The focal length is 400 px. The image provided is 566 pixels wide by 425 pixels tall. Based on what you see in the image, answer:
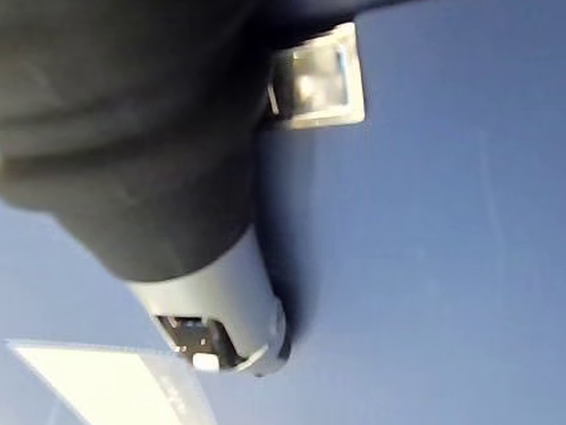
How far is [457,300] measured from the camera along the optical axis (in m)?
0.087

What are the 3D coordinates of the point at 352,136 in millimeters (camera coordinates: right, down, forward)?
(12, -14, 73)

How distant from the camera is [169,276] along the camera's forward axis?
6.8 centimetres

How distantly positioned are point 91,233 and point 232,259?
0.024 m

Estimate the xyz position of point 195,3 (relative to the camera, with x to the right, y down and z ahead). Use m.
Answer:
(-0.011, -0.025, 0.047)

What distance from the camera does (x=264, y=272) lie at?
8.4cm

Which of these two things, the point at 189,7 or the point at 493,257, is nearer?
the point at 189,7

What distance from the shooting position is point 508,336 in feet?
0.292

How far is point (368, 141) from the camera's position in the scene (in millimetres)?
73

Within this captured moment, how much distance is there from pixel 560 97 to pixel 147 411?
0.509 feet

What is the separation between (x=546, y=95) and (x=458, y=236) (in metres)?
0.028

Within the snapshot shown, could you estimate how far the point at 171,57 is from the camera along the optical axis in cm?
4.9

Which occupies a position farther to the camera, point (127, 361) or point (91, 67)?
point (127, 361)

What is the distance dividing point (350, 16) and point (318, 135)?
20 mm

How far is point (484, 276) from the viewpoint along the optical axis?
0.270ft

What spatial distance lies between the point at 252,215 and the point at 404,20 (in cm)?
3.9

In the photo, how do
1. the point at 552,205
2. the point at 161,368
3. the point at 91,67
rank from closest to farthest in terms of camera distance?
the point at 91,67, the point at 552,205, the point at 161,368

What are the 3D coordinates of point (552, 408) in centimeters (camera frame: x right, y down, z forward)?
(6.2, 4.6, 9.9)

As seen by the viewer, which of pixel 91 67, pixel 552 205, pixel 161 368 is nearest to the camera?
pixel 91 67

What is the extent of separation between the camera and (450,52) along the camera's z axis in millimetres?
63

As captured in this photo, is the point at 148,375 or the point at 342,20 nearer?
the point at 342,20

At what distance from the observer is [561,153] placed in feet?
0.223
